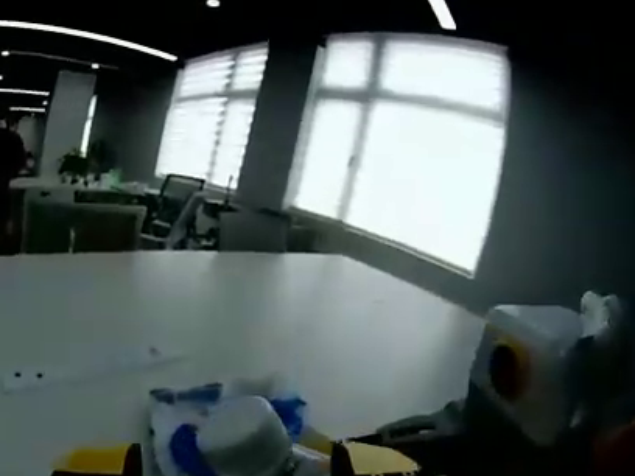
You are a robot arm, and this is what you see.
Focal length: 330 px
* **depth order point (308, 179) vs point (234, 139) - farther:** Point (234, 139)
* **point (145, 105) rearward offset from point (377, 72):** 6.3 ft
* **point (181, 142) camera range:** 13.1 ft
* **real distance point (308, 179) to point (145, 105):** 11.0 ft
